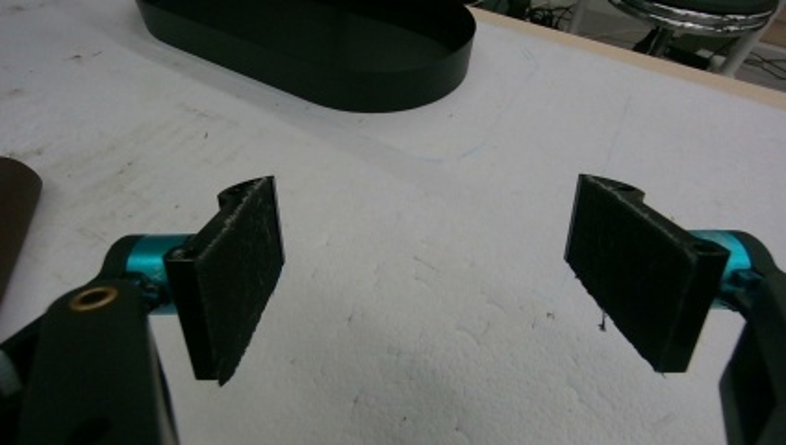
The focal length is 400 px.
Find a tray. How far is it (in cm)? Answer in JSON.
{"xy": [371, 75], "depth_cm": 24.6}
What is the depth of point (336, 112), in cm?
26.5
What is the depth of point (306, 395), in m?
0.15
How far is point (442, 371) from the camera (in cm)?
15.5
